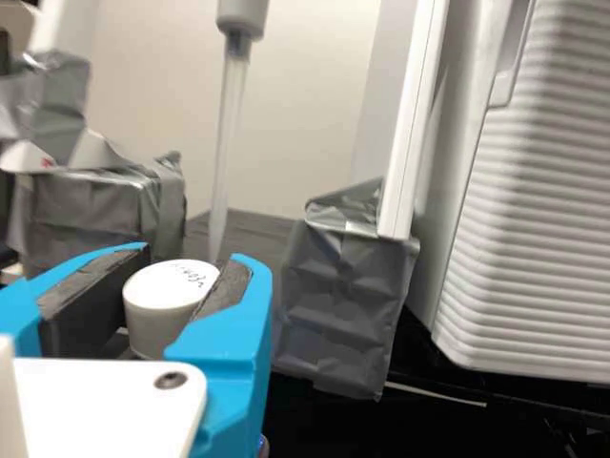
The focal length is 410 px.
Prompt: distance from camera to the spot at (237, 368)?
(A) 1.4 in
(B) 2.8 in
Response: (B)

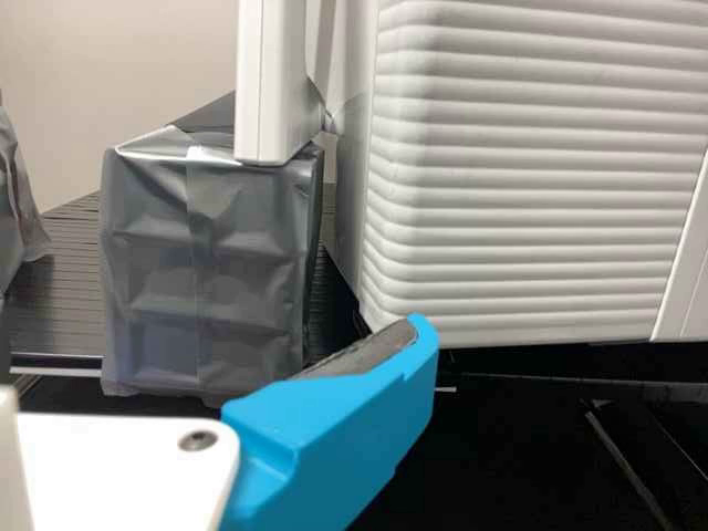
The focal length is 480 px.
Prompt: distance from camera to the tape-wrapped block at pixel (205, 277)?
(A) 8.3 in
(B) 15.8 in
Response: (A)

